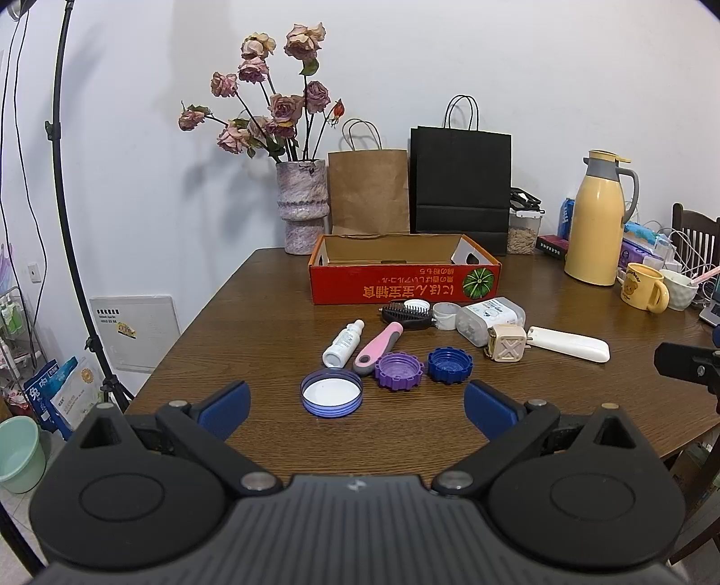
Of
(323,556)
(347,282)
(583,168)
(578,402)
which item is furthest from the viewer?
(583,168)

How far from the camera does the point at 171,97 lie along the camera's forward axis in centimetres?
75.0

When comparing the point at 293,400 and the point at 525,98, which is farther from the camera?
the point at 525,98

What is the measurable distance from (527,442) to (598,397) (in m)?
0.359

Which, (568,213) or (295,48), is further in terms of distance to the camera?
(568,213)

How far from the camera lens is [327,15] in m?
0.671

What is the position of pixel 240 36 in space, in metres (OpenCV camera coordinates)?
(-0.331, -0.746, 0.686)

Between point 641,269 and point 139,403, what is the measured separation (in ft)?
3.070

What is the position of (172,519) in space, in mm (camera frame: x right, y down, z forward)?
(-32, 38, 42)

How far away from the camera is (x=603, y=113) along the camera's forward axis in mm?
750

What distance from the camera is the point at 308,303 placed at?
57.4 centimetres

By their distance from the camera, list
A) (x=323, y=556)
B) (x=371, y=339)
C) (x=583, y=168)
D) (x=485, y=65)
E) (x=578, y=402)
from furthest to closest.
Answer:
(x=583, y=168) → (x=485, y=65) → (x=371, y=339) → (x=578, y=402) → (x=323, y=556)

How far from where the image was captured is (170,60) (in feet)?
2.288

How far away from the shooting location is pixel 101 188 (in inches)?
33.43

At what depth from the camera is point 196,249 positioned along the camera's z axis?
3.126 ft

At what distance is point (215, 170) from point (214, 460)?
3.182 ft

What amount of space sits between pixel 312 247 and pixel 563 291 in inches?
23.72

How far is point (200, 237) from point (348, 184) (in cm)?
48.2

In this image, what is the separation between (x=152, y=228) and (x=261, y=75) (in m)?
0.632

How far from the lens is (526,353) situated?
0.418 metres

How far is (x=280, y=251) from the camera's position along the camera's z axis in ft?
2.920

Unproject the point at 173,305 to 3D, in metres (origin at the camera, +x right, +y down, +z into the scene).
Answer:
(-0.633, 0.017, 1.028)
